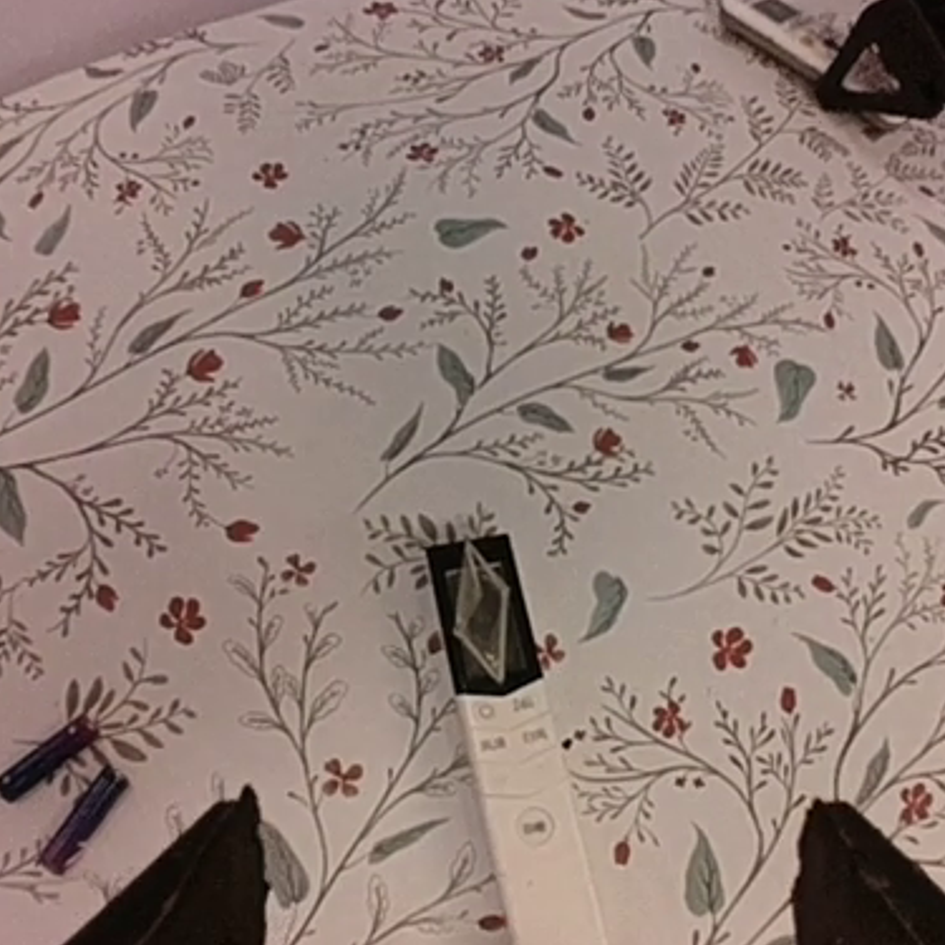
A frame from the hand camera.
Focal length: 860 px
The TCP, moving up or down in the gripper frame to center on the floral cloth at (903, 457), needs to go 8.1 cm down.
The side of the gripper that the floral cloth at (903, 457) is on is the right.
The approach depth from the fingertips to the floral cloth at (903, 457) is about 24.7 cm.
